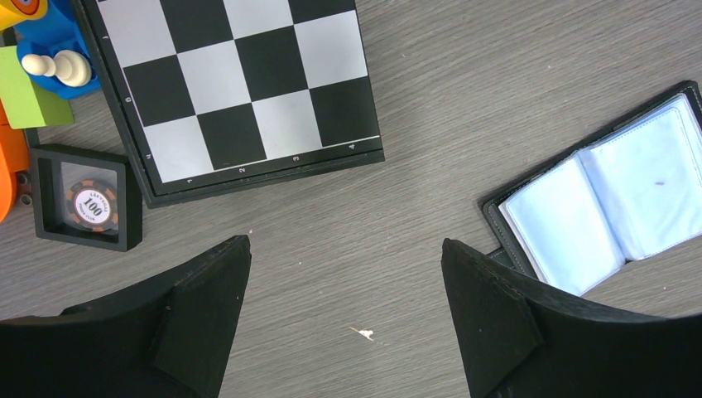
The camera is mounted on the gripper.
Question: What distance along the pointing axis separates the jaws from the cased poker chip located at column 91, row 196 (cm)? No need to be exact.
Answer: 9 cm

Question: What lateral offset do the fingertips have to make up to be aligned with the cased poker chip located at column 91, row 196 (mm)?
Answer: left: 191 mm

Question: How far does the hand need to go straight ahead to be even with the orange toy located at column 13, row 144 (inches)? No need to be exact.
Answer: 4 in

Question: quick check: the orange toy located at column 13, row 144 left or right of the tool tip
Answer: left

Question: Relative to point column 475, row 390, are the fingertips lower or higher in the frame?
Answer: higher

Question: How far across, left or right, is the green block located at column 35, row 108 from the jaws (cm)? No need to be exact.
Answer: left: 21 cm

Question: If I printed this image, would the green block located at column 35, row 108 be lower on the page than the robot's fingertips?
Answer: no

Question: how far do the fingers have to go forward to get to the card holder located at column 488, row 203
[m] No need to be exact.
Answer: 0.08 m

